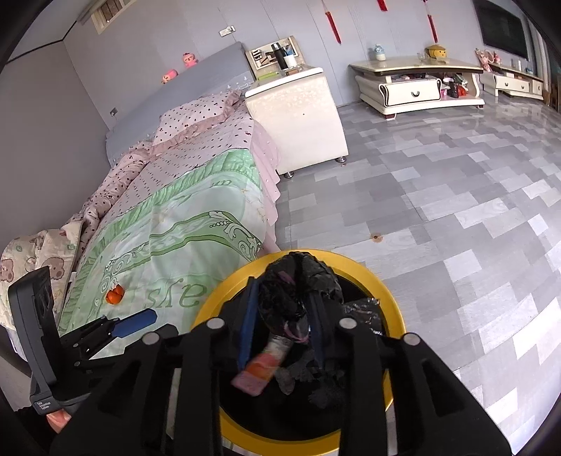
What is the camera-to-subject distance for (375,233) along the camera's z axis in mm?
855

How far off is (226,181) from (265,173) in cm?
30.4

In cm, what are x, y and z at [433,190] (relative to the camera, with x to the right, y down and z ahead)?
(75.7, -18.3, 86.8)

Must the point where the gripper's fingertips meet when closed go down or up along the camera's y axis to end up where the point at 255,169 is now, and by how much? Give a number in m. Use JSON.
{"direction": "up", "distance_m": 0.243}

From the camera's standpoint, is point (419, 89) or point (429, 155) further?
point (419, 89)

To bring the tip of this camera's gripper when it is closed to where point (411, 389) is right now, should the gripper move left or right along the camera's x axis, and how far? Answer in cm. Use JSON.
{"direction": "right", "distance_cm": 4.3}

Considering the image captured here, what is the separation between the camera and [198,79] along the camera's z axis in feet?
5.102

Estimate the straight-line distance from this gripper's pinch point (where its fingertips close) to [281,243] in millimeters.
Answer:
890

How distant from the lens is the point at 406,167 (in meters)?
1.048

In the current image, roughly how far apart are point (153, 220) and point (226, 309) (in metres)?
0.701

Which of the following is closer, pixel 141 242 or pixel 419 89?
pixel 141 242

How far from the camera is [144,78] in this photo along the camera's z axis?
1.630m

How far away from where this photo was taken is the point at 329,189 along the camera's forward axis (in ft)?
3.792

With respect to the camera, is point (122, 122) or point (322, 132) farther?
point (122, 122)

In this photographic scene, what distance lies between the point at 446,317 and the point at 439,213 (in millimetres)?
479

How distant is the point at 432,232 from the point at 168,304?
3.067 feet

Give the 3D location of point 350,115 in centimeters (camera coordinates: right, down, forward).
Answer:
(65.4, -105.5, 176.5)

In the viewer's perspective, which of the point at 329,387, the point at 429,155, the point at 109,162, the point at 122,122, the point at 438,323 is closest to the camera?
the point at 329,387

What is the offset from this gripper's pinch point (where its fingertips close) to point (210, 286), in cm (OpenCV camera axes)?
(-13.5, 7.4, 24.9)

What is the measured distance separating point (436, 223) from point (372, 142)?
82.7 cm

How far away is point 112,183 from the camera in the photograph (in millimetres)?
1457

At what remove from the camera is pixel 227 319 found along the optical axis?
3.52 inches

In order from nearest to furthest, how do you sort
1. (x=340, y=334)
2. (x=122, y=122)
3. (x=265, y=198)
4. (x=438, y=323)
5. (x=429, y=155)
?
(x=340, y=334) < (x=438, y=323) < (x=265, y=198) < (x=429, y=155) < (x=122, y=122)

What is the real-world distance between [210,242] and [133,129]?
2.289 metres

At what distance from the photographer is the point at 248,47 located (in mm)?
1532

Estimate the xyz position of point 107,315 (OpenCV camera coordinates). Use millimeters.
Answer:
(-496, 248, 424)

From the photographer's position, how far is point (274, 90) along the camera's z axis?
990 millimetres
